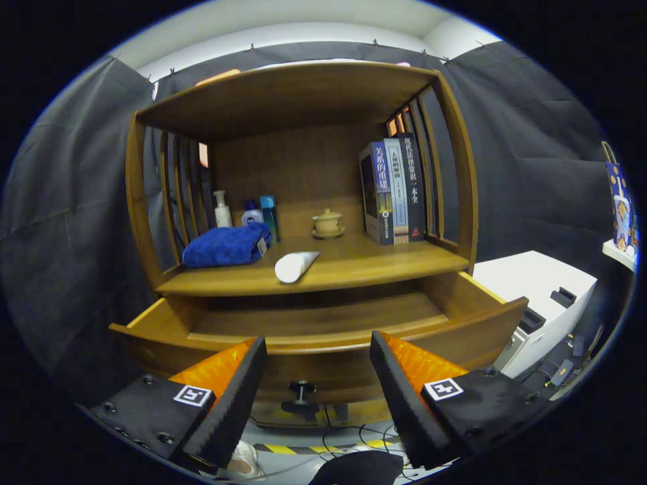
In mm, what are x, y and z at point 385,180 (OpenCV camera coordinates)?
(137, -158, 460)

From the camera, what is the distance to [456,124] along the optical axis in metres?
0.271

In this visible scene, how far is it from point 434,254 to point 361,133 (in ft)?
1.657

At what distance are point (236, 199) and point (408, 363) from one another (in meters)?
0.716

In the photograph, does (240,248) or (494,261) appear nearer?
(240,248)

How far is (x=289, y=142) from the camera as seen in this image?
64.2 centimetres

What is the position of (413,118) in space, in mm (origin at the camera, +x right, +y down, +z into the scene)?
(218, -344, 420)

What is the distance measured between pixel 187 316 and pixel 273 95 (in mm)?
594

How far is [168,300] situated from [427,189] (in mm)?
621

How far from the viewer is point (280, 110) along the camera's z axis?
46.8 cm

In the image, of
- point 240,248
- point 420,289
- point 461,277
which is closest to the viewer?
point 461,277

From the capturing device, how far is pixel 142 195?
0.321 metres

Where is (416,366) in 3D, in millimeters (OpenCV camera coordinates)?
(50, 75, 91)

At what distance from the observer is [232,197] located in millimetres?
679

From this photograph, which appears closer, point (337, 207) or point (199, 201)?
point (199, 201)

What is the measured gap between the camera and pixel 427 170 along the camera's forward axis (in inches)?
17.20

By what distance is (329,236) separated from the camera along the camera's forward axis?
61.5 centimetres

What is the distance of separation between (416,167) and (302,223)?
0.404 meters

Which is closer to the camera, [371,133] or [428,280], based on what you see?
[428,280]

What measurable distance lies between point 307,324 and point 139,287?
110.9 centimetres

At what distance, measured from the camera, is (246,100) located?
1.209 ft

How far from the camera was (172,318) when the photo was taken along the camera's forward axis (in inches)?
13.55

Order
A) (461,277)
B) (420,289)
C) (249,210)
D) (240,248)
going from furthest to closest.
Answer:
1. (249,210)
2. (420,289)
3. (240,248)
4. (461,277)
